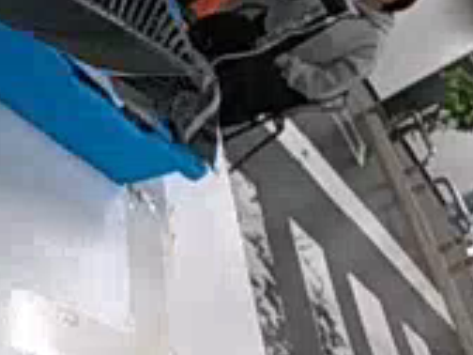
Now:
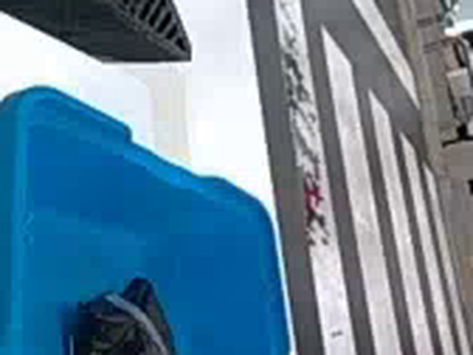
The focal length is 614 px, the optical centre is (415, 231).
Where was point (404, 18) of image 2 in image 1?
[424, 248]
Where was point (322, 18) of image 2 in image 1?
[347, 266]
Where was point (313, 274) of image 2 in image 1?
out of view
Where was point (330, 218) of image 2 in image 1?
out of view
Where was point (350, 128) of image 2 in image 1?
out of view
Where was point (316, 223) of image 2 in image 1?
out of view
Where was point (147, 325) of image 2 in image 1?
out of view
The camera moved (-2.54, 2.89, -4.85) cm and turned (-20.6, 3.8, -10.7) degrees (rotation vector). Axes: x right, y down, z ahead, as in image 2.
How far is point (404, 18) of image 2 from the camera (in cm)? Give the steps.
Match in image 1: (424, 248)
Lens distortion: small
Without the rotation = (424, 248) rotated by (20.6, -3.8, 10.7) degrees = (400, 18)
Shift in x = 400 - 404 = -4 px, too small to triangulate
Depth by eye ~ 726.0 cm
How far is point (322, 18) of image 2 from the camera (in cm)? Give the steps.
Match in image 1: (347, 266)
Lens distortion: small
Without the rotation = (347, 266) rotated by (20.6, -3.8, 10.7) degrees = (317, 21)
Shift in x = 317 - 322 = -5 px, too small to triangulate
Depth by eye ~ 395.6 cm
